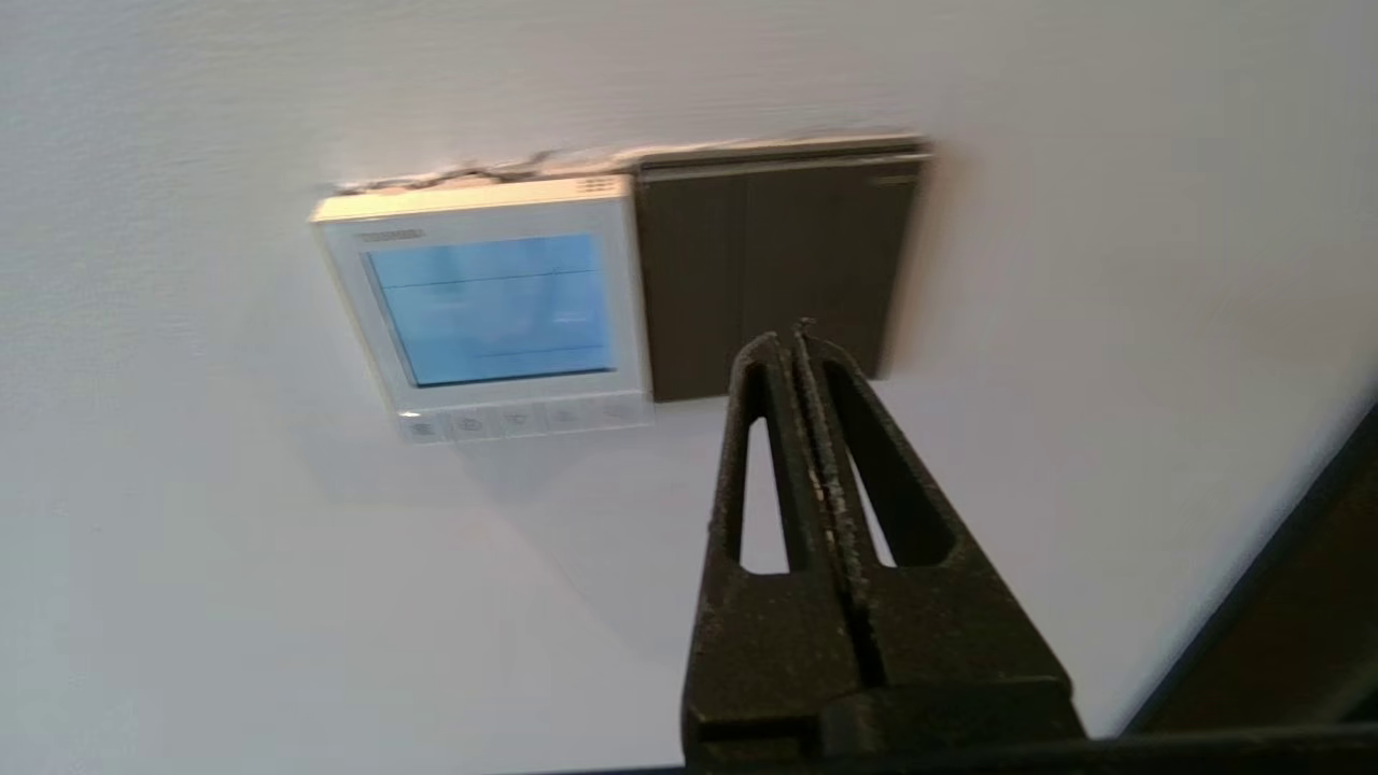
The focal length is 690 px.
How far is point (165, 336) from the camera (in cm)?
22.7
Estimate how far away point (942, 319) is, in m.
0.265
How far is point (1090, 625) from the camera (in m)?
0.401
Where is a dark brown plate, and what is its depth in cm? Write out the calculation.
Pixel: (776, 268)
Edge pixels: (643, 284), (899, 261)
Size in the image = √((899 − 643)² + (284 − 261)²) = 257 px
True size ≈ 8.9 cm
Depth = focal length × true size / size in the image = 690 × 8.9 / 257 = 23.9 cm
